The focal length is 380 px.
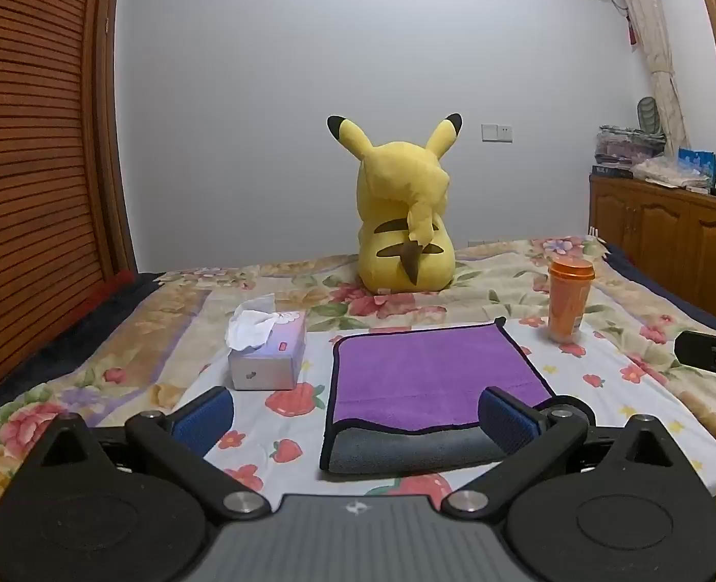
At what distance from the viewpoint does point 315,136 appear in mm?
1715

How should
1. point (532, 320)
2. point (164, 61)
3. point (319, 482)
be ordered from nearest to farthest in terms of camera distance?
point (319, 482) → point (532, 320) → point (164, 61)

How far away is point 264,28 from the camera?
1509mm

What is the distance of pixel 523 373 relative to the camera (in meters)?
0.495

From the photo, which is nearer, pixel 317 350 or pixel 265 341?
pixel 265 341

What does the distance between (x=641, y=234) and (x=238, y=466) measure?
1877 millimetres

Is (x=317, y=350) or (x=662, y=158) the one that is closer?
(x=317, y=350)

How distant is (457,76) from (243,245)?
4.552 ft

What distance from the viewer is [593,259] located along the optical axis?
3.354 feet

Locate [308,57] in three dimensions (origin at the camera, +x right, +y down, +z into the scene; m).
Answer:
(-0.238, -1.129, 1.579)

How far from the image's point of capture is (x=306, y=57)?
1578mm

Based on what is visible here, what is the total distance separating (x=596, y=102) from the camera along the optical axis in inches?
64.59

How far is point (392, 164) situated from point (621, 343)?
1.948 ft

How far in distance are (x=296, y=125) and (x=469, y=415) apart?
5.364 ft

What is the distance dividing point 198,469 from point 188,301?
874 millimetres

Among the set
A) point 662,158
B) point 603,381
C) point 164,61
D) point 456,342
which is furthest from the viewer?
point 164,61

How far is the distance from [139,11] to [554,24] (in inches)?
89.42

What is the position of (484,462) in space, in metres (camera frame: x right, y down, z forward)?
(0.132, 0.177, 0.352)

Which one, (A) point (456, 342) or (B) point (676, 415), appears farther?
(A) point (456, 342)

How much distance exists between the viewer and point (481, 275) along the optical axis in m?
0.971

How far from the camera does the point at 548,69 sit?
1.603m

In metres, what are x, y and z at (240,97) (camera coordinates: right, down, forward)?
(-0.571, -0.944, 1.624)

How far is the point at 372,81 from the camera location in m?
1.638
